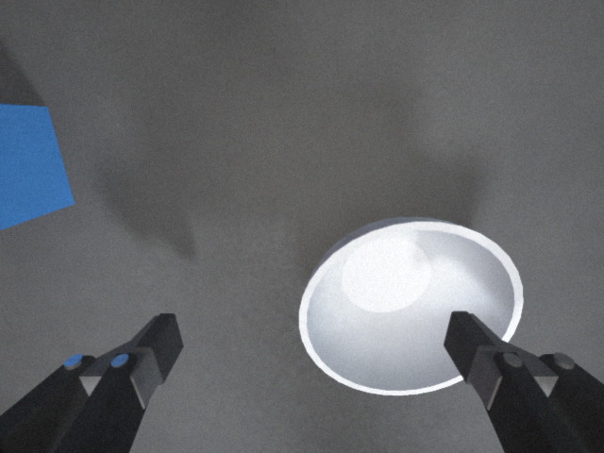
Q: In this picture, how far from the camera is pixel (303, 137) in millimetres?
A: 111 millimeters
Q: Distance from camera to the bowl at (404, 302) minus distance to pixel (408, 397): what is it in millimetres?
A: -34 millimeters
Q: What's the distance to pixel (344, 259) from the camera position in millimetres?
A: 126 millimeters
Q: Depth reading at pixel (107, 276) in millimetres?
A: 141 millimeters
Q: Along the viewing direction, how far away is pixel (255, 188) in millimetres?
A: 120 millimeters
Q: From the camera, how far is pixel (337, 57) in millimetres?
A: 99 millimeters
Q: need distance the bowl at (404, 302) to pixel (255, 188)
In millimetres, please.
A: 98 millimeters
